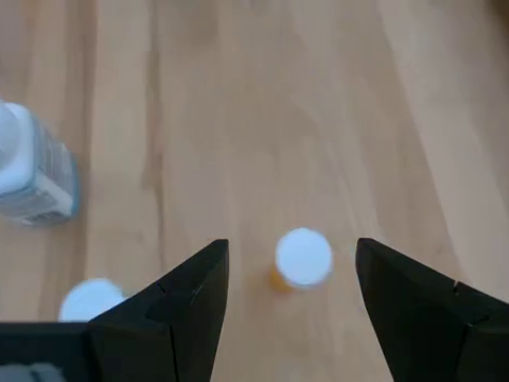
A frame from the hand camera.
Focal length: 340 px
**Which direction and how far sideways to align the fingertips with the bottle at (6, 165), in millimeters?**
127 mm left.

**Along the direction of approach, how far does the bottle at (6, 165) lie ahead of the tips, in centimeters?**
About 5.5 cm.

